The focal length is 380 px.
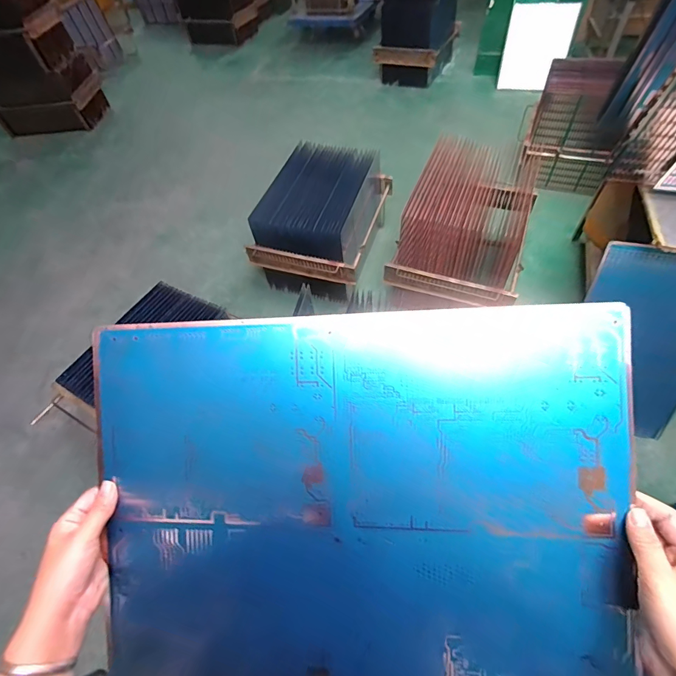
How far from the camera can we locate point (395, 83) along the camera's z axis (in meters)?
2.231

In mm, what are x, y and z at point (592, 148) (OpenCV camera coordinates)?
(970, -722, 1430)

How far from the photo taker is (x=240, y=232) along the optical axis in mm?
1702

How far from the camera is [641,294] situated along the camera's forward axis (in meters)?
0.864

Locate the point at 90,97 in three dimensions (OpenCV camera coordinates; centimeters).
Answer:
(-139.6, -135.5, 211.4)

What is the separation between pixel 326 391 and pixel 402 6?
2444mm

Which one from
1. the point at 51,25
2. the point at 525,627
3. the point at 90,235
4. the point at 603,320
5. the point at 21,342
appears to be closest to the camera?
the point at 603,320

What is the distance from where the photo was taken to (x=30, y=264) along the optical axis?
57.44 inches

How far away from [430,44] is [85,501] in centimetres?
253.2

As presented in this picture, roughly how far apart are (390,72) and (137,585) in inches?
103.97

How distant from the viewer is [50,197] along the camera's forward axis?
66.89 inches

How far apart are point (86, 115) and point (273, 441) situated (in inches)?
102.88

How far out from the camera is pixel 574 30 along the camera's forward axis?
76.32 inches

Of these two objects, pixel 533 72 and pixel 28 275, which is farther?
pixel 533 72

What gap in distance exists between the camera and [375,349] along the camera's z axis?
35.5cm

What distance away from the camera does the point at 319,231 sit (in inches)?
44.68

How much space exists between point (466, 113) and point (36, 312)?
2.251 metres

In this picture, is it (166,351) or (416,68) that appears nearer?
(166,351)

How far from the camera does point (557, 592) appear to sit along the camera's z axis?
1.107 feet

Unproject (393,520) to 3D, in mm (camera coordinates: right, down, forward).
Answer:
(53, 173, 355)

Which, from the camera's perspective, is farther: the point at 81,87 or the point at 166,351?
the point at 81,87

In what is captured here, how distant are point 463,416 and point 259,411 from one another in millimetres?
196

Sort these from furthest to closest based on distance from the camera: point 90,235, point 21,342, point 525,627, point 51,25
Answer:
point 51,25
point 90,235
point 21,342
point 525,627
